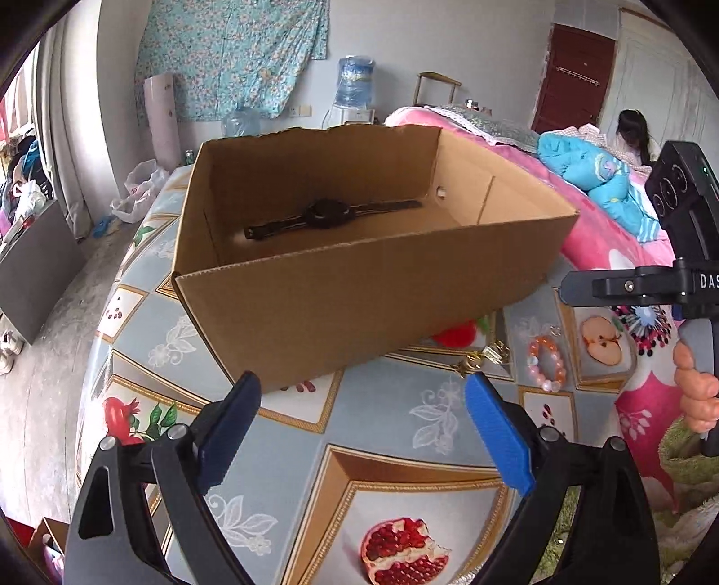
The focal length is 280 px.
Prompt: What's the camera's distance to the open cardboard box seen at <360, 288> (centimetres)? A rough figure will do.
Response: approx. 13 centimetres

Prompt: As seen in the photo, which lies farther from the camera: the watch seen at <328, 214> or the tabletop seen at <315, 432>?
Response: the watch

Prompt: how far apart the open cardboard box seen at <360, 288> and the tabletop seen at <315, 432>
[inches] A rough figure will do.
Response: approx. 4 inches

